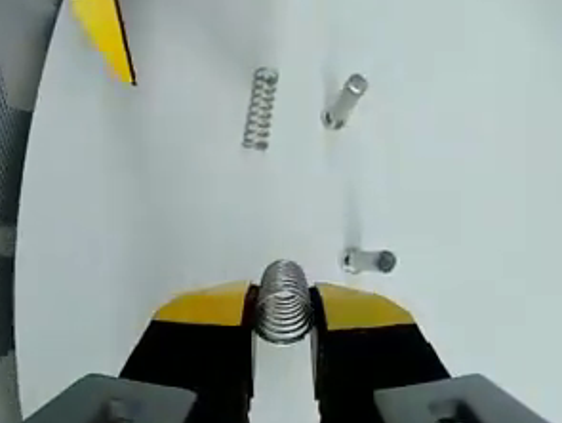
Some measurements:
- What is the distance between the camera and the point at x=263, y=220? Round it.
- 25 centimeters.
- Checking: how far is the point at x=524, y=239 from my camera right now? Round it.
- 27 centimeters.
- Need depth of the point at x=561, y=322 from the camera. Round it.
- 26 centimeters.
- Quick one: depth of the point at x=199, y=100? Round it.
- 25 centimeters.
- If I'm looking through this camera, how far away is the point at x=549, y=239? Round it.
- 27 centimeters.
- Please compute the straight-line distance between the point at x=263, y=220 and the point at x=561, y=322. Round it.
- 25 centimeters.
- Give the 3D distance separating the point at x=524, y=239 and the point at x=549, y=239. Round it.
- 3 centimeters.
